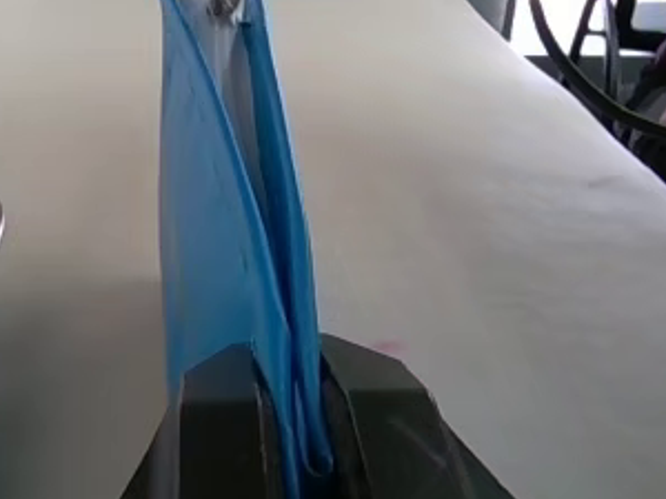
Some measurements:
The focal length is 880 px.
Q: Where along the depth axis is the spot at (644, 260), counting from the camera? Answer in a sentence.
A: The z-distance from the camera to the spot at (644, 260) is 11.1 inches.
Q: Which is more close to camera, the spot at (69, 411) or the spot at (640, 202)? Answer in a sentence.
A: Out of the spot at (69, 411) and the spot at (640, 202), closest to the camera is the spot at (69, 411).
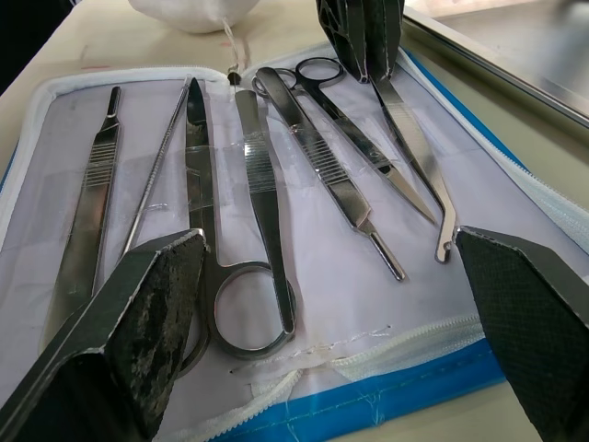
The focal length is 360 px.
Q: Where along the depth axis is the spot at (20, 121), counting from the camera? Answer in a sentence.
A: The z-distance from the camera to the spot at (20, 121) is 6.3 inches.
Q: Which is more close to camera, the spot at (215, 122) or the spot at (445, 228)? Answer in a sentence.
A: Out of the spot at (215, 122) and the spot at (445, 228), closest to the camera is the spot at (445, 228).
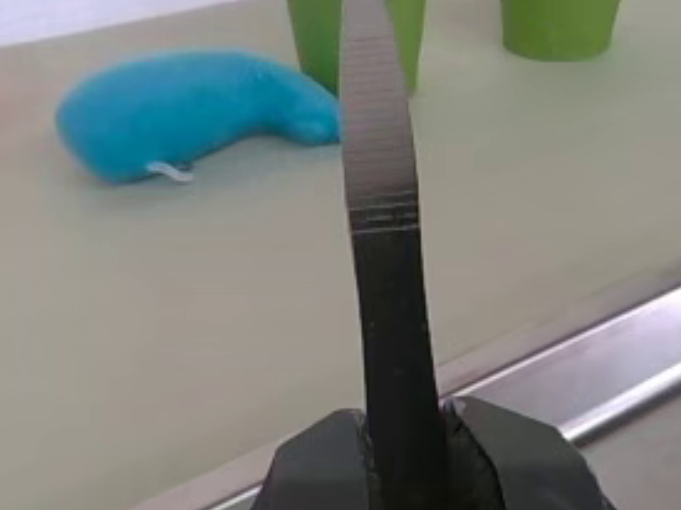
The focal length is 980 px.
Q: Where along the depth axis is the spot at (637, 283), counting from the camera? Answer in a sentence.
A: The z-distance from the camera to the spot at (637, 283) is 11.4 inches.
